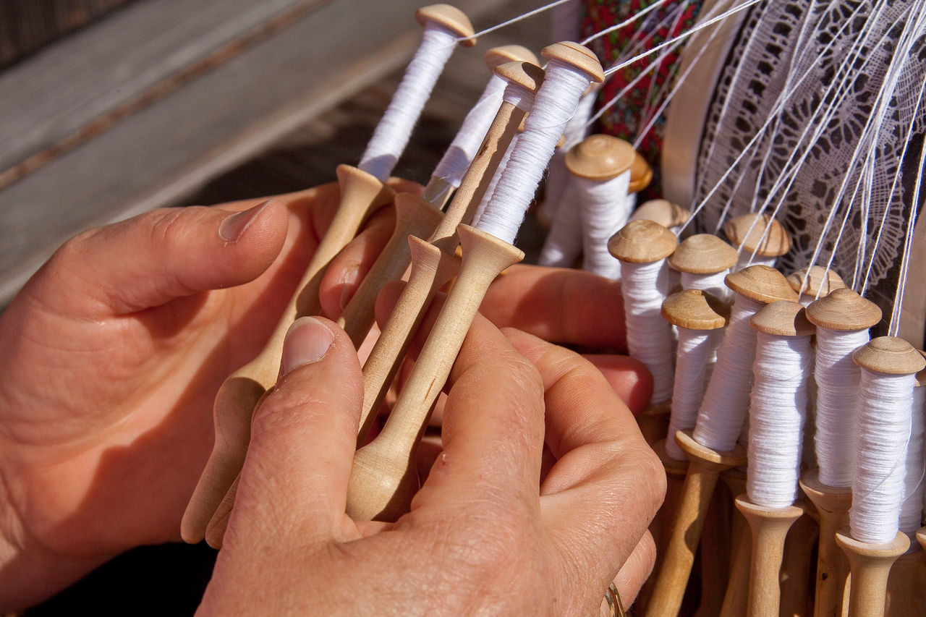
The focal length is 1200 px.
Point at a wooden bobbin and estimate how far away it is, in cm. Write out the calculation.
Pixel: (267, 362)
Edges: (184, 537), (367, 173)
Apparent span = sqrt((367 - 184)^2 + (537 - 173)^2) = 407 px
Real span: about 9.7 cm
Distance = focal length * real span / apparent span = 1200 * 9.7 / 407 = 28.6 cm
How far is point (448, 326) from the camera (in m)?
0.260
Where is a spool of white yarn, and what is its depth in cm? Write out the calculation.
Pixel: (778, 404)
Edges: (770, 505), (786, 302)
Apparent span = sqrt((786 - 770)^2 + (505 - 302)^2) = 204 px
Real span: about 4.7 cm
Distance = focal length * real span / apparent span = 1200 * 4.7 / 204 = 27.6 cm
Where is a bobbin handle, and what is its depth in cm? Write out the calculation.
Pixel: (422, 386)
Edges: (364, 517), (492, 236)
Apparent span = sqrt((492 - 364)^2 + (517 - 236)^2) = 309 px
Real span: about 6.6 cm
Distance = focal length * real span / apparent span = 1200 * 6.6 / 309 = 25.6 cm
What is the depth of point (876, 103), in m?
0.286
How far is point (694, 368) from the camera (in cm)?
29.9
